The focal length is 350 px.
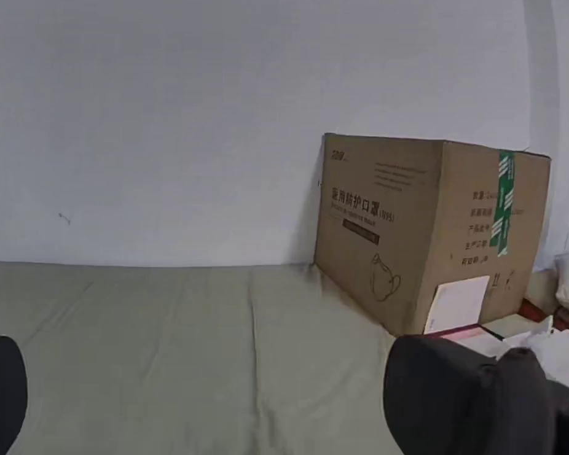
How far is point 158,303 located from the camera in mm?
904

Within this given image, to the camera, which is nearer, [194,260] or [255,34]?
[255,34]

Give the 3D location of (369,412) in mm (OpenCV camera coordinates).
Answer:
(171, 341, 595)

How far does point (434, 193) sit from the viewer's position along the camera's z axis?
0.773 meters

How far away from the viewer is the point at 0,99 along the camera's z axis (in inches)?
32.48

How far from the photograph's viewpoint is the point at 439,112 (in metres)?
1.371

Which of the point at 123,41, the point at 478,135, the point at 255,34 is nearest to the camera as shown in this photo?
the point at 123,41

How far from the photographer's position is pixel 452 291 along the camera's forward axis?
85.2 centimetres

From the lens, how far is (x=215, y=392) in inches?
23.86

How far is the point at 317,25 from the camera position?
44.47 inches

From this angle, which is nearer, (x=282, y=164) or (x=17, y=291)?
(x=17, y=291)

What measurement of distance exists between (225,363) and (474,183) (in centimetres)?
70.1

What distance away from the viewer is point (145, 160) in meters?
1.063

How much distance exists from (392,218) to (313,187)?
0.438 m

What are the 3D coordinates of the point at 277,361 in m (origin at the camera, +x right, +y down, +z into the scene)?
(-0.006, 0.289, 0.727)

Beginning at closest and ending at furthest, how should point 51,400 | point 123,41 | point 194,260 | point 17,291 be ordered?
point 51,400 < point 17,291 < point 123,41 < point 194,260

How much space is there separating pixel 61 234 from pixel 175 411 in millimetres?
808

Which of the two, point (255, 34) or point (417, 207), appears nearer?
point (417, 207)

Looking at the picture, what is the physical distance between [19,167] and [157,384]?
869 mm

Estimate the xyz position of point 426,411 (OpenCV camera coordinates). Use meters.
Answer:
(0.039, 0.048, 0.082)

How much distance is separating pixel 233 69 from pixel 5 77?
0.792 metres

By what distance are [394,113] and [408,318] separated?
81.8 cm

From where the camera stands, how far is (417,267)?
32.71 inches
